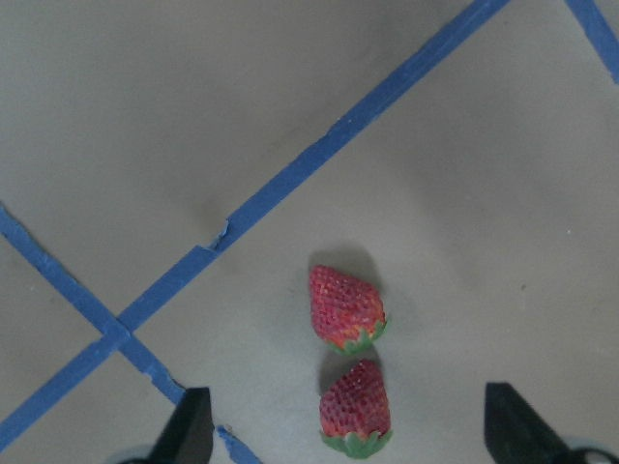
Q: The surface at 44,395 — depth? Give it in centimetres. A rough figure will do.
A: That's 20 cm.
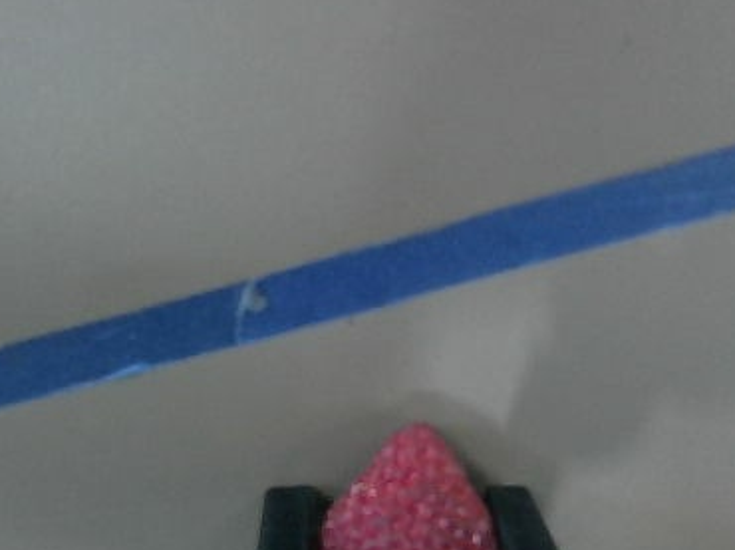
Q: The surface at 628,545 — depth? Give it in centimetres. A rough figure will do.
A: That's 16 cm.
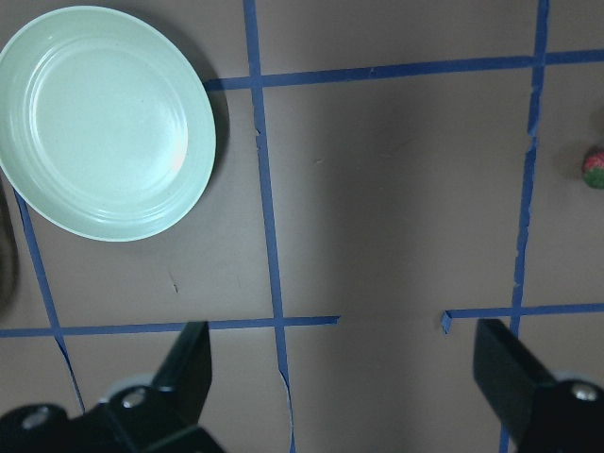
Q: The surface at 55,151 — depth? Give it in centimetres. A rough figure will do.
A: That's 40 cm.
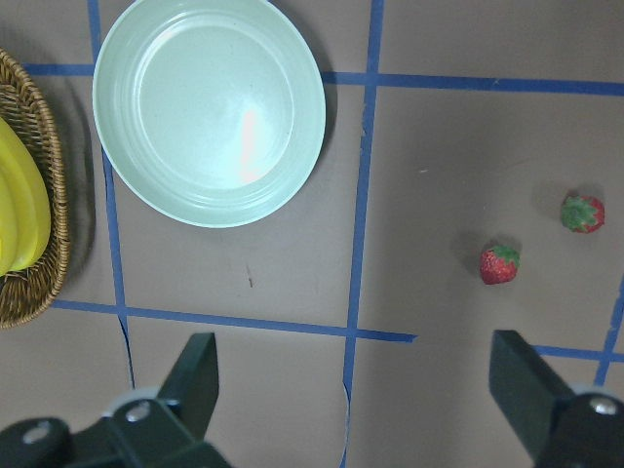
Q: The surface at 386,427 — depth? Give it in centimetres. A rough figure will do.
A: That's 47 cm.
